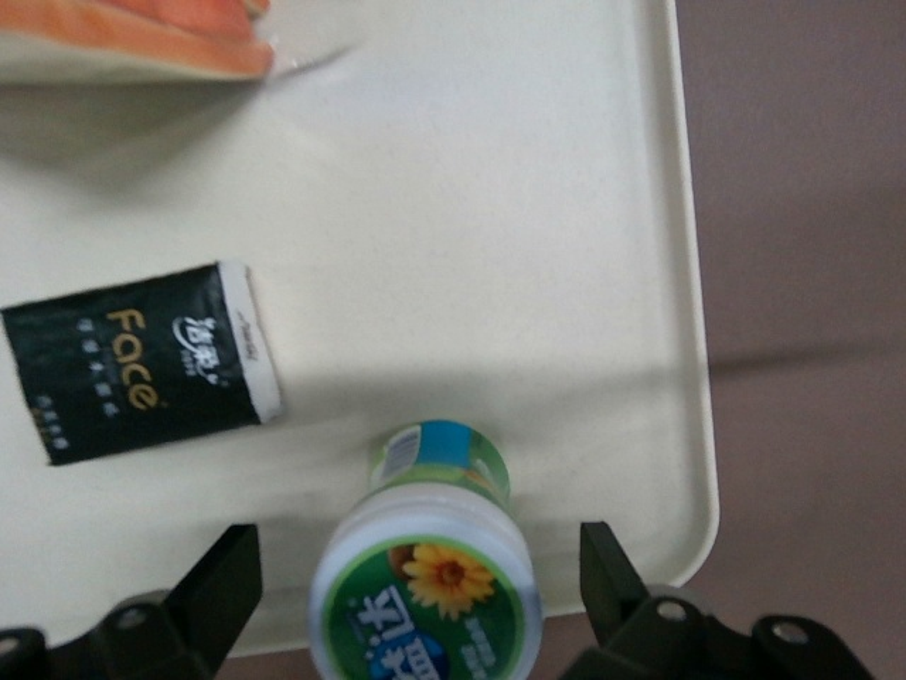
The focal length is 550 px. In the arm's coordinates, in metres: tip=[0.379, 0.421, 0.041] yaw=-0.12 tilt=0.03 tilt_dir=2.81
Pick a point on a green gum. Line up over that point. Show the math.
Green gum: at (425, 602)
Where the gripper would land: (424, 528)
Error right in the image ≈ 0.003 m
Error up in the image ≈ -0.004 m
Image right, in the arm's axes = (cos(yaw), sin(yaw)) = (cos(-0.12), sin(-0.12)) = (0.993, -0.120)
Image up, in the arm's axes = (-sin(yaw), cos(yaw)) = (0.120, 0.993)
Move = error right · image right + error up · image up = 0.003 · (0.993, -0.120) + (-0.004) · (0.120, 0.993) = (0.002, -0.004) m
New position = tip + move = (0.379, 0.421) + (0.002, -0.004) = (0.381, 0.417) m
Length of the move = √(0.002² + (-0.004)²) = 0.004 m
Lined up to begin with (within 0.02 m)? 0.004 < 0.02, so yes
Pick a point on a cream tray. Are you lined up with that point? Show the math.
Cream tray: at (496, 213)
Where the gripper would land: (424, 528)
Error right in the image ≈ 0.024 m
Error up in the image ≈ 0.093 m
Image right, in the arm's axes = (cos(yaw), sin(yaw)) = (cos(-0.12), sin(-0.12)) = (0.993, -0.120)
Image up, in the arm's axes = (-sin(yaw), cos(yaw)) = (0.120, 0.993)
Move = error right · image right + error up · image up = 0.024 · (0.993, -0.120) + 0.093 · (0.120, 0.993) = (0.035, 0.089) m
New position = tip + move = (0.379, 0.421) + (0.035, 0.089) = (0.414, 0.510) m
Length of the move = √(0.035² + 0.089²) = 0.096 m
Lined up (within 0.02 m)? 0.096 ≥ 0.02, so no
